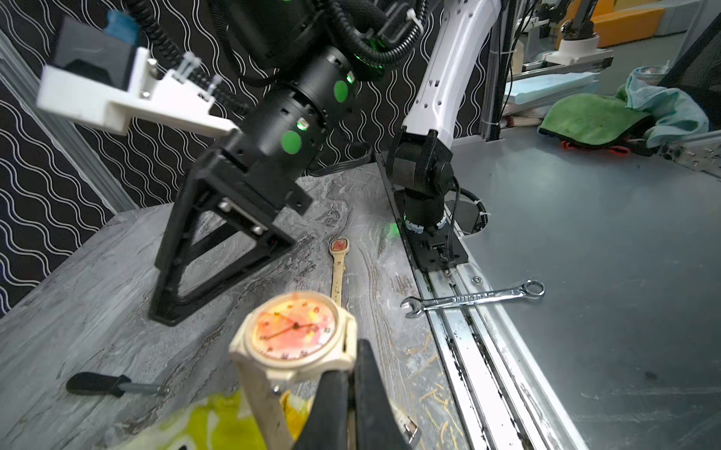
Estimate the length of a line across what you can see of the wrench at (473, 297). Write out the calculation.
Real size ≈ 16.5 cm
Edge pixels: (410, 307), (544, 288)
Apparent size = √((544 − 410)² + (307 − 288)²) = 135 px
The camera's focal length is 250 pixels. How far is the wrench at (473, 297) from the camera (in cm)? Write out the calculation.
Depth = focal length × real size ÷ apparent size = 250 × 16.5 ÷ 135 = 30.6 cm
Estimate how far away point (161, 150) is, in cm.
66.5
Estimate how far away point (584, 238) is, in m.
0.366
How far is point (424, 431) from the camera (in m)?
0.231
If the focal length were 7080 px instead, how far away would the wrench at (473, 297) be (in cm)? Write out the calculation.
Depth = focal length × real size ÷ apparent size = 7080 × 16.5 ÷ 135 = 865.3 cm
